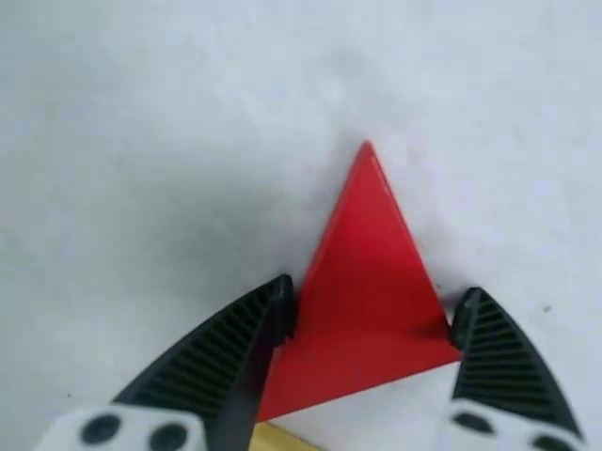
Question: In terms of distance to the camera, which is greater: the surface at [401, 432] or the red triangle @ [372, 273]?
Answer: The surface at [401, 432].

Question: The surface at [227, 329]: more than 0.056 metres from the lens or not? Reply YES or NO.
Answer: YES.

